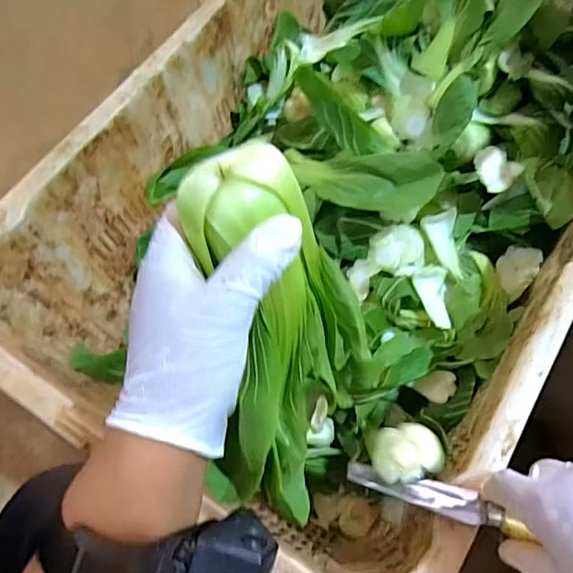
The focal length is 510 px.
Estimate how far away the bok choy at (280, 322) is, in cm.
25.7
